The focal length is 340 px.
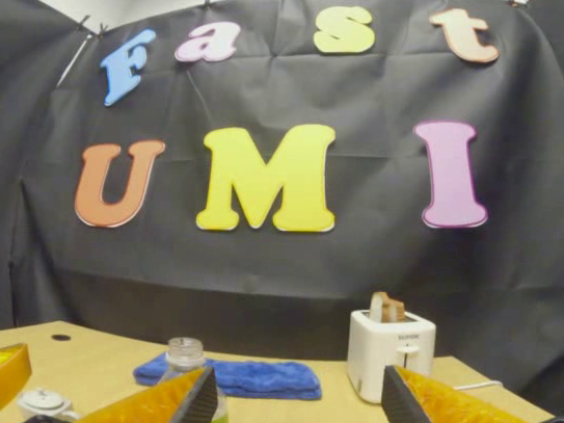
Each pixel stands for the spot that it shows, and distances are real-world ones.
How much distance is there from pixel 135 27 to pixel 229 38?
0.653 metres

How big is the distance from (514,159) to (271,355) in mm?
840

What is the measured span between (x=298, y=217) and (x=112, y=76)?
1.115 metres

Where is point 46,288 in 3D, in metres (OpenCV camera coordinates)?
(-0.873, 0.302, 0.961)

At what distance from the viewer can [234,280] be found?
80.3 cm

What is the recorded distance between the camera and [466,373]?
55.0 cm

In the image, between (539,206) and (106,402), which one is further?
(539,206)

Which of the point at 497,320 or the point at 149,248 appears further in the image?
the point at 149,248

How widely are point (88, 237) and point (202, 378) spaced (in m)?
1.017

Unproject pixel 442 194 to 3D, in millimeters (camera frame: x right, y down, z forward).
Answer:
(376, -48, 716)

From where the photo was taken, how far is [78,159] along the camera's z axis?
1.082 metres

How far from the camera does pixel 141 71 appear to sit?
3.804 feet

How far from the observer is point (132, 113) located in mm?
1085

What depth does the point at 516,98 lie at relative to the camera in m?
0.729

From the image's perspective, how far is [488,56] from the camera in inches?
32.28

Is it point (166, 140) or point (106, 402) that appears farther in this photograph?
point (166, 140)

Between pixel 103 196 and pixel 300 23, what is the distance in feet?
3.239

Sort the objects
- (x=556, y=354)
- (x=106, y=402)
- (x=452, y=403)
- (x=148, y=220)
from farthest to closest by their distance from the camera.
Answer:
(x=148, y=220) → (x=556, y=354) → (x=106, y=402) → (x=452, y=403)

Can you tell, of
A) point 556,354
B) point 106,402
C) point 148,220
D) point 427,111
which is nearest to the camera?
point 106,402

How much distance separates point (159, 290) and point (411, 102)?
91.8cm

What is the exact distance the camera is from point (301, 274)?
30.37 inches

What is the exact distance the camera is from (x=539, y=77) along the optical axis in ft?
2.362

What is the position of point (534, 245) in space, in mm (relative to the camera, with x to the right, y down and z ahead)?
(597, 85, 619)
